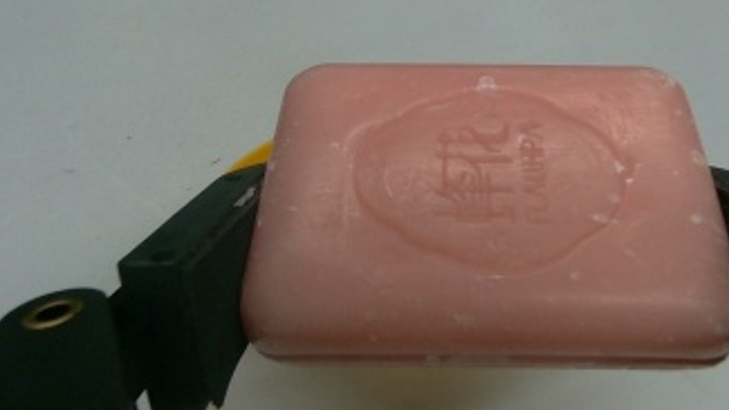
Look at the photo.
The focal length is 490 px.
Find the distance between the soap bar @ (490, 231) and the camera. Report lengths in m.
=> 0.067 m
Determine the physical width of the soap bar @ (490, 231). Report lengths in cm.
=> 4.6 cm
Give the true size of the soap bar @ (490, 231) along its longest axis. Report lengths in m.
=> 0.068 m
